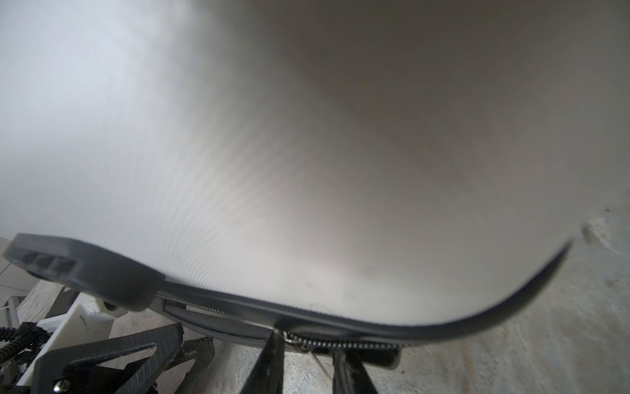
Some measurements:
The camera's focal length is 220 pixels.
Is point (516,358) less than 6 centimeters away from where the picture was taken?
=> no
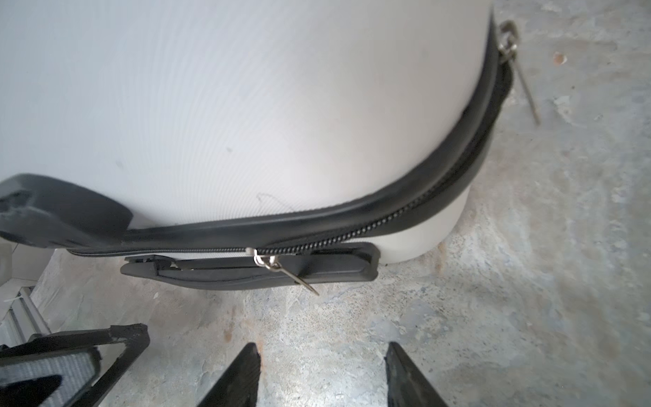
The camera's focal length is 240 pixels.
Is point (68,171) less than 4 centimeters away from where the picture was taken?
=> no
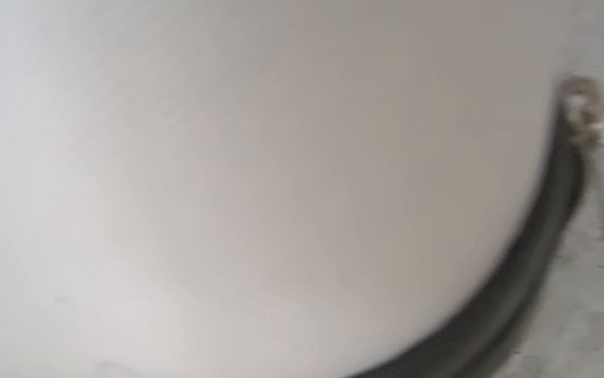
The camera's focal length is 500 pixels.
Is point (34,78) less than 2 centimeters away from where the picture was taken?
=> no
